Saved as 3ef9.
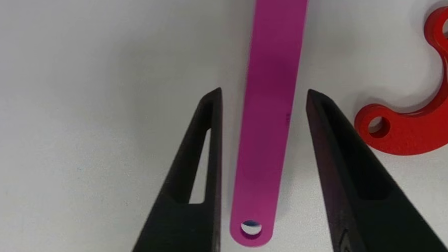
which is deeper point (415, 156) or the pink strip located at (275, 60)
point (415, 156)
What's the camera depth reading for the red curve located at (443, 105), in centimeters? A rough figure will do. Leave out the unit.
14
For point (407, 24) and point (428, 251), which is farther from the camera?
point (407, 24)
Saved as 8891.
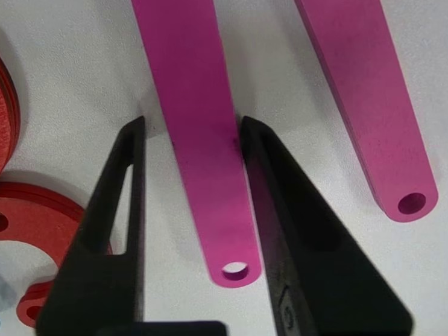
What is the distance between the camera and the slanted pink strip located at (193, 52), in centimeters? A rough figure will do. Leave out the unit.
10
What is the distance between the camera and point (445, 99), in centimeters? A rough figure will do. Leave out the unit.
13
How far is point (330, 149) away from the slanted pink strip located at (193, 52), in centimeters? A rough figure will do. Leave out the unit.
6
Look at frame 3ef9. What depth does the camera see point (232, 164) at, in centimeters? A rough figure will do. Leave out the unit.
15
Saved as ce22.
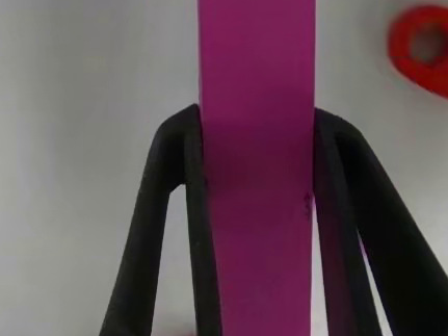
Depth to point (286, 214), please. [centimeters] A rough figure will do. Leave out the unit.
12
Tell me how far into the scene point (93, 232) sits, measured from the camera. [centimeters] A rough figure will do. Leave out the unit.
17
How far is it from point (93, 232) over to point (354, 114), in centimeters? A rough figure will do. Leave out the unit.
7
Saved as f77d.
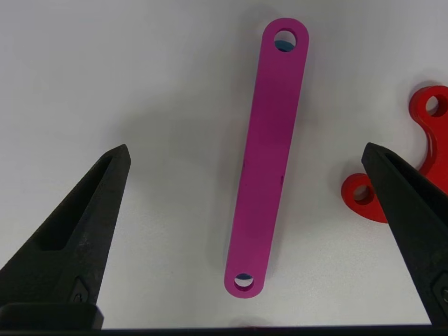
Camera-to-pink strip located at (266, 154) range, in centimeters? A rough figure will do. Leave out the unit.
14
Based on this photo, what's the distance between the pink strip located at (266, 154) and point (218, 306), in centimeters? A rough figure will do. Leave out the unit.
9
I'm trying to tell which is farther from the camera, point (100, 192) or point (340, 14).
point (340, 14)
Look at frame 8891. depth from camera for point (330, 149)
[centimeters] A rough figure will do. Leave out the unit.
13
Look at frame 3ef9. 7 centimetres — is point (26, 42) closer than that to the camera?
no
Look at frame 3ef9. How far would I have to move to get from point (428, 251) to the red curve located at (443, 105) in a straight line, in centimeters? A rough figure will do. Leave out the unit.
10
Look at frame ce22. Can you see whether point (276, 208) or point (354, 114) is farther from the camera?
point (354, 114)
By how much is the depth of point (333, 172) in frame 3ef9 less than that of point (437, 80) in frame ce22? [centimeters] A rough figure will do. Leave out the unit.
7
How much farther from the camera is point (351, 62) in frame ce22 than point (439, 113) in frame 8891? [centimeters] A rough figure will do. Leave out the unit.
3
